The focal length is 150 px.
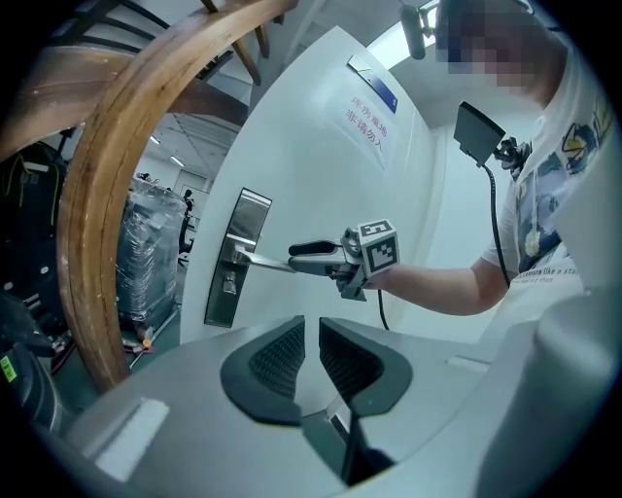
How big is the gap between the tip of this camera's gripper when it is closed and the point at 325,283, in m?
0.317

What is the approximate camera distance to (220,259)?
0.906ft

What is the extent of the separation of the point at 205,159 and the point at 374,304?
4328mm

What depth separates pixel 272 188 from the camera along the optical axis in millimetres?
302

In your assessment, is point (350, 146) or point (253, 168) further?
point (350, 146)

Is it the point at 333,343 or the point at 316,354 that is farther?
the point at 316,354

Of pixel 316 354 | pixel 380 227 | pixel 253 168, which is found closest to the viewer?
pixel 380 227

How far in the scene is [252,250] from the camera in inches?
11.91

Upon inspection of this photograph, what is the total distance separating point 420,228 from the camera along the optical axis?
631mm

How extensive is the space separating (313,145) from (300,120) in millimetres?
72

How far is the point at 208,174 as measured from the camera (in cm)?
340.1

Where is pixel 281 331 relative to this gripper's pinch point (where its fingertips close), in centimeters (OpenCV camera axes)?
(-2.7, 0.0, -2.5)

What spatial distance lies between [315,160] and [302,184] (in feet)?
0.232

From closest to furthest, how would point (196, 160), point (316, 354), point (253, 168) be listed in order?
point (253, 168) < point (316, 354) < point (196, 160)

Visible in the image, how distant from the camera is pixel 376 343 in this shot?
6.3 cm

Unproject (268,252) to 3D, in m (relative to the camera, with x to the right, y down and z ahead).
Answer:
(-0.096, 0.011, 0.330)

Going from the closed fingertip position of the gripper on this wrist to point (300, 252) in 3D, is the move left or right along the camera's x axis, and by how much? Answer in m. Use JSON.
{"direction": "left", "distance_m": 0.028}

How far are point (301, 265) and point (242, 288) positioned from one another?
0.568ft

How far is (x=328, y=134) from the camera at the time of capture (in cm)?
32.9

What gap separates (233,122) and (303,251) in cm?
242.5

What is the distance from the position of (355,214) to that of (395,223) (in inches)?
8.62

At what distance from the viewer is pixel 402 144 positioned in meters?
0.474

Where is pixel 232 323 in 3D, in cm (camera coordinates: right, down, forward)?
(-19.5, 19.1, 31.9)

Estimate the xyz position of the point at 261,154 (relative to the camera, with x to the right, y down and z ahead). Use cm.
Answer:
(-10.4, -20.0, 27.5)

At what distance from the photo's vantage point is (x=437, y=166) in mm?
620

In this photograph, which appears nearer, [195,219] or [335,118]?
[335,118]

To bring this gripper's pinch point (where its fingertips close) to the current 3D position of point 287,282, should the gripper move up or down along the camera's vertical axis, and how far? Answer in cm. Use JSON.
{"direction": "down", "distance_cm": 3.6}
